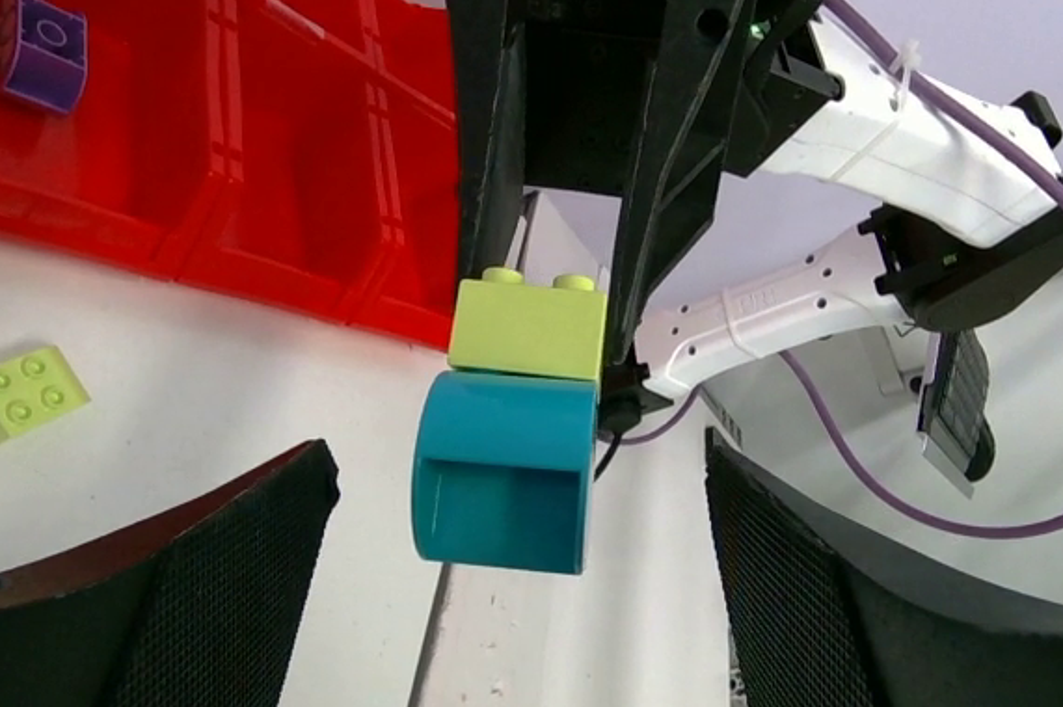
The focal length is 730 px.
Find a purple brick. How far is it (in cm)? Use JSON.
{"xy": [40, 40], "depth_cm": 35.5}
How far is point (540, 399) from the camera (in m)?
0.134
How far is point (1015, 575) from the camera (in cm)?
149.7
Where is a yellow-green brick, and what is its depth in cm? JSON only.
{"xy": [28, 391], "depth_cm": 33.0}
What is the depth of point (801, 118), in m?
0.314
